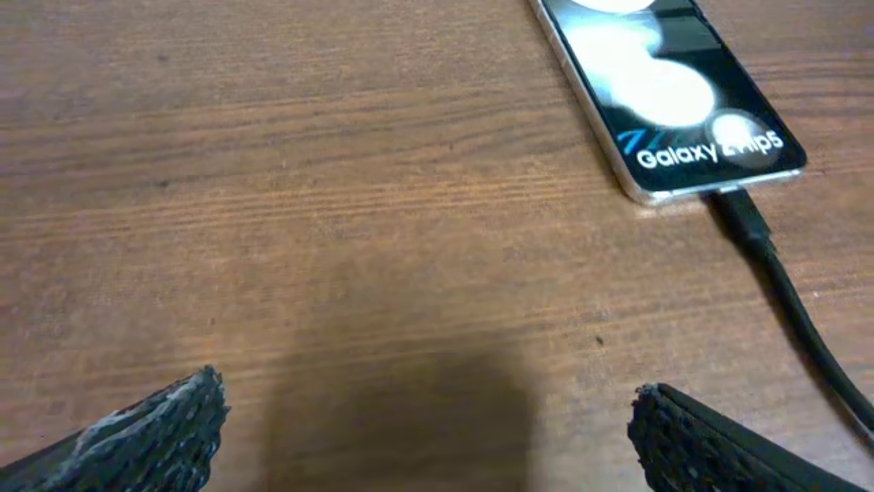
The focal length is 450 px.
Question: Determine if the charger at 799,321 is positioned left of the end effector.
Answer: no

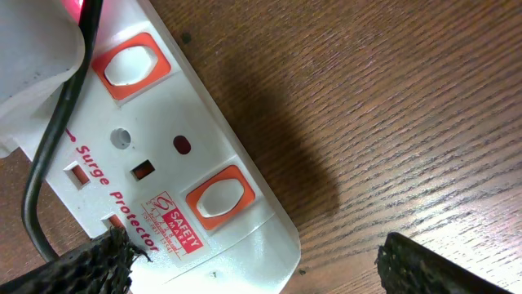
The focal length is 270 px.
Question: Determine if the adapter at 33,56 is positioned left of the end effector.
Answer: yes

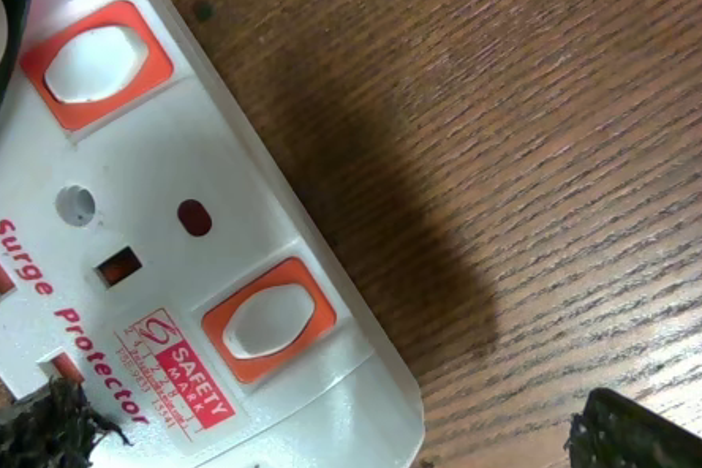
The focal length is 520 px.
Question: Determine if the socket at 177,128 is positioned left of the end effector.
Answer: yes

